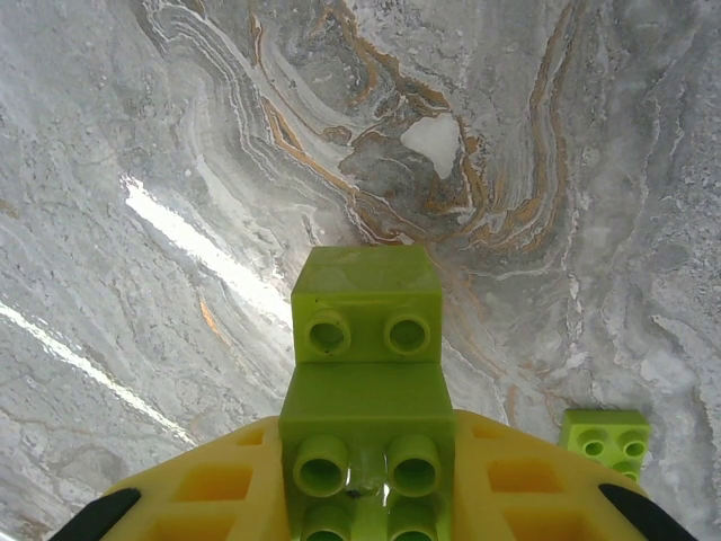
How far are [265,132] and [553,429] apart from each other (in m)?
0.17

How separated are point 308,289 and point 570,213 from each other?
0.11m

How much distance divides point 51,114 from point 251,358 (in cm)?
11.7

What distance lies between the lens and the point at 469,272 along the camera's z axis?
0.548ft

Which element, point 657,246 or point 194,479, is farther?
point 657,246

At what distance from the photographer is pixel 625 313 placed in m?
0.17

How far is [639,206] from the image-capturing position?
6.10 inches

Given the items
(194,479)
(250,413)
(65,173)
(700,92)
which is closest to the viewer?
(194,479)

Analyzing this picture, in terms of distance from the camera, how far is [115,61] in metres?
0.15

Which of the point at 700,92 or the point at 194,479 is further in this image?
the point at 700,92

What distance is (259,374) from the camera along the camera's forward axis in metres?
0.19

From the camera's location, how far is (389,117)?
149 millimetres

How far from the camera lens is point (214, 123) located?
0.503ft

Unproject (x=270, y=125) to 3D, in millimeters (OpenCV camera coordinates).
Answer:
(-32, -50, 152)

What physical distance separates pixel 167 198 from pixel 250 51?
0.201 ft

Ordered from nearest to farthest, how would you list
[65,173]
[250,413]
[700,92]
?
[700,92]
[65,173]
[250,413]

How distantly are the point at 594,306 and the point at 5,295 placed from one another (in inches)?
9.42

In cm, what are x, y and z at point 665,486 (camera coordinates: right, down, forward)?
(13.7, 9.8, 19.7)

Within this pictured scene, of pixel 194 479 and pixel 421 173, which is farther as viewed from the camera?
pixel 421 173

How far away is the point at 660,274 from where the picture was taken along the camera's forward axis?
163mm

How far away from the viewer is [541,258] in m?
0.16

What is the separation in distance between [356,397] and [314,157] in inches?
3.88

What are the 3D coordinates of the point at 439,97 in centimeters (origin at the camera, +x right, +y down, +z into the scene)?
(2.6, -5.8, 14.6)
